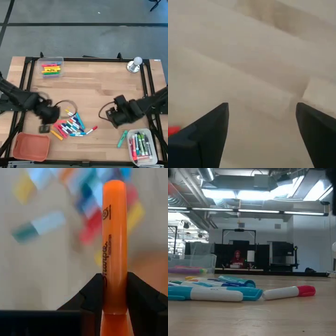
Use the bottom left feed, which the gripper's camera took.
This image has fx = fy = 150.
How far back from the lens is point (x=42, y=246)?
About 25.9 centimeters
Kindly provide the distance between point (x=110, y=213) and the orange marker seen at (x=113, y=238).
About 1.6 centimeters
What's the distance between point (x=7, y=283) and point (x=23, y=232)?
About 9.3 centimeters
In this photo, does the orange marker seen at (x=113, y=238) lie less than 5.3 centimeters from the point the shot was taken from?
No
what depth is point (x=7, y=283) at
About 26.7 centimeters
